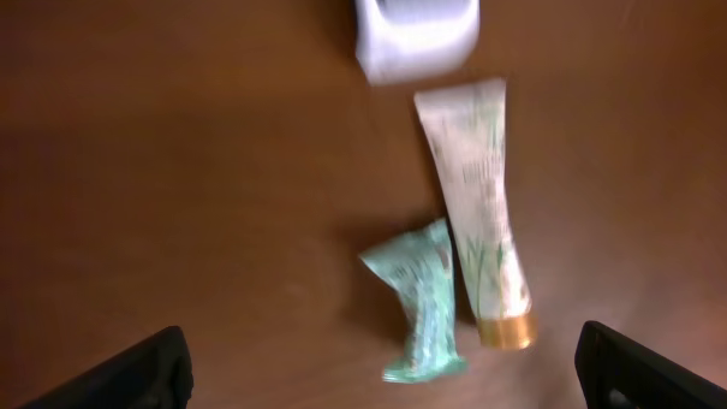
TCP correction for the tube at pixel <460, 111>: 57 mm right, 7 mm up
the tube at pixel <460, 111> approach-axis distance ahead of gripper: 231 mm
